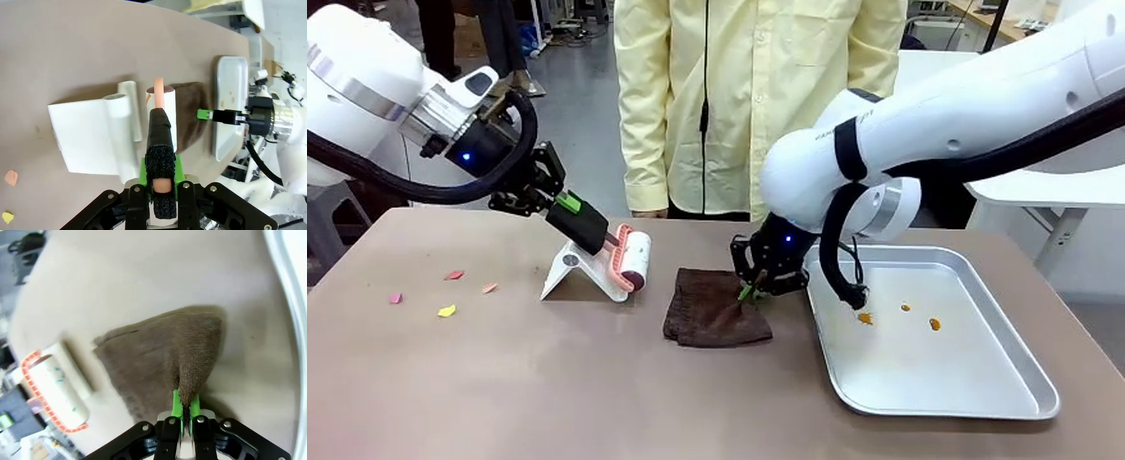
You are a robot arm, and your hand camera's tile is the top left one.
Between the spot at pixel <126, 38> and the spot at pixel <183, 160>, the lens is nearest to the spot at pixel <126, 38>.
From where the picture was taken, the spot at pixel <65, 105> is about 187 mm away.
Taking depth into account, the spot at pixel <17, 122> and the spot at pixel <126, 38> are 203 mm apart.
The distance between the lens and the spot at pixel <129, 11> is 240 mm.
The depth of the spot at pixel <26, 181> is 181 mm.
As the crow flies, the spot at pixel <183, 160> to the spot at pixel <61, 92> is 349 mm.
